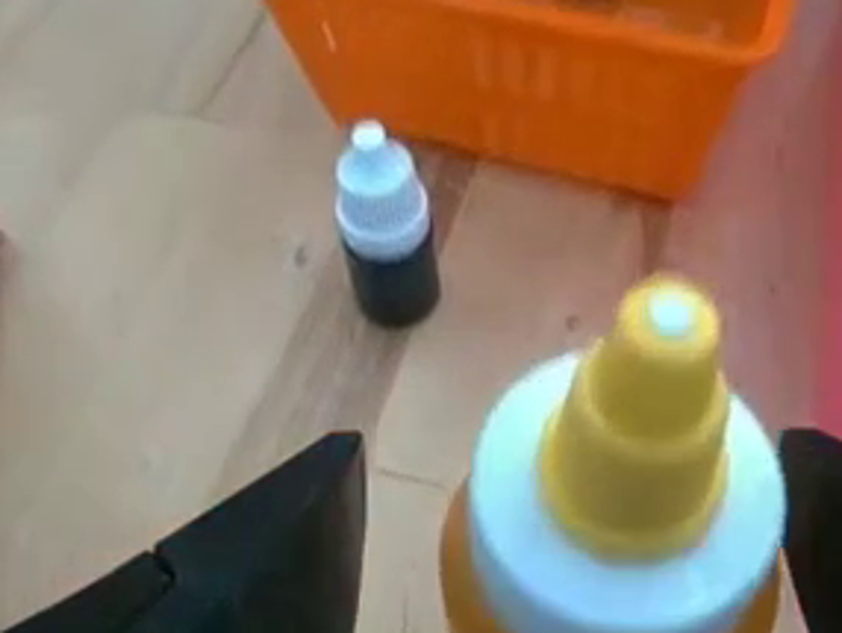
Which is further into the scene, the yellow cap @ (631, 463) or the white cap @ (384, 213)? The white cap sits farther back.
